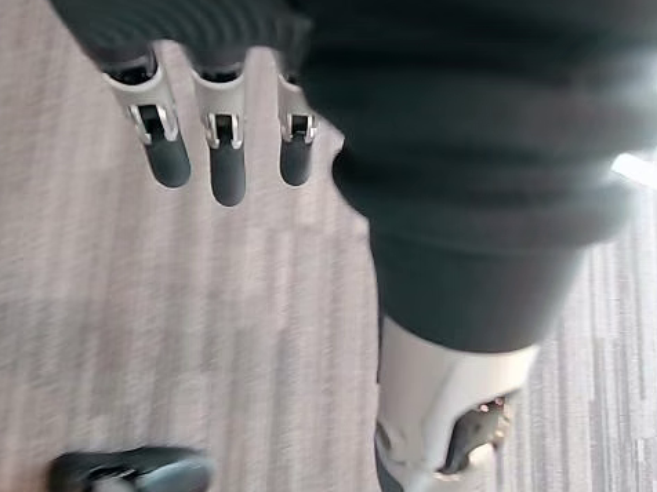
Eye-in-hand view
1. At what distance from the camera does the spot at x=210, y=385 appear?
About 55 centimeters.
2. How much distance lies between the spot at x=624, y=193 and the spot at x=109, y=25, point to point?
10 centimeters
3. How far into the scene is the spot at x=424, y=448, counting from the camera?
The depth is 11 centimeters.
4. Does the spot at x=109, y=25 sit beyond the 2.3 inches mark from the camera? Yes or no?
yes
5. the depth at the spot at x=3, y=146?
Looks like 48 centimeters.
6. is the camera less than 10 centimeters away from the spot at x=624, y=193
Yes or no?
yes
